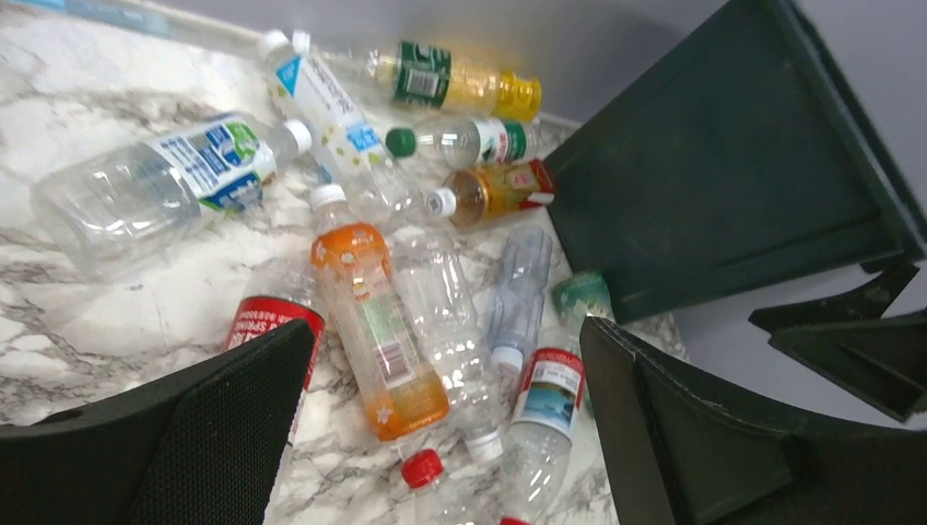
check: width of the orange-drink bottle near column 400, row 387 < 100 mm? Reply YES or NO. YES
Tell me how long the orange-drink bottle near column 400, row 387 is, end to end. about 216 mm
Estimate depth: the orange-drink bottle near column 400, row 387. about 364 mm
